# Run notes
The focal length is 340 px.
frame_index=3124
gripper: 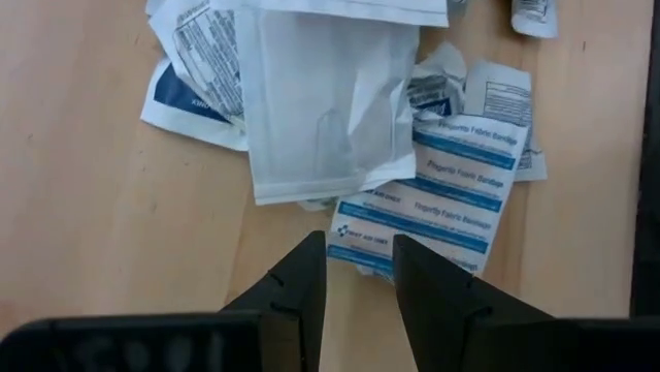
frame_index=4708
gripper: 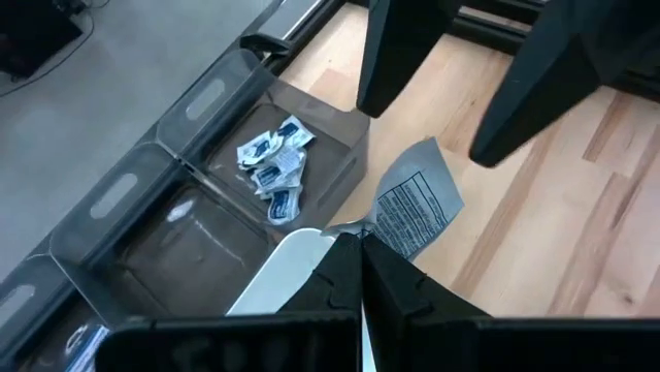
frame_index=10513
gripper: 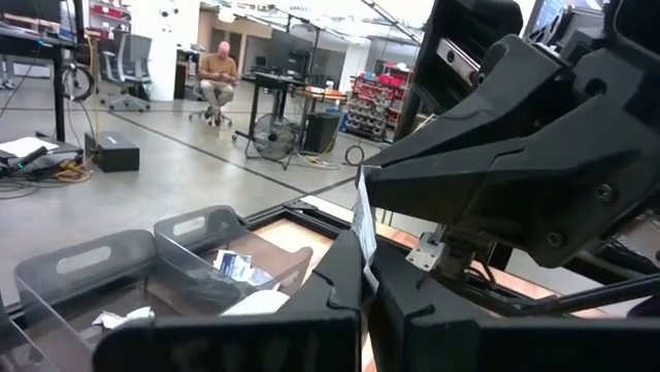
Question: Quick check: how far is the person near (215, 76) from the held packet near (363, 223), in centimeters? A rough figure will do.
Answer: 459 centimetres

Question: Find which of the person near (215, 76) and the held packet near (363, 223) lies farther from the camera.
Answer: the person

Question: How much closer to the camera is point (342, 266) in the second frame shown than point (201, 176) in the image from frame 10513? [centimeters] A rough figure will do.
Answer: 314 centimetres

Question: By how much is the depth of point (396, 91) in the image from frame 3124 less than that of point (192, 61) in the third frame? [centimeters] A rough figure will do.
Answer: 568 centimetres

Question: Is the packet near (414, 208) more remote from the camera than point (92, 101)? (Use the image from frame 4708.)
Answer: no

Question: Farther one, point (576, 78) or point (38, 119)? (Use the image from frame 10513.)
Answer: point (38, 119)

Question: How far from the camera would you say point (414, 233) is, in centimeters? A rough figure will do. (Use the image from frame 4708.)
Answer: 11 centimetres

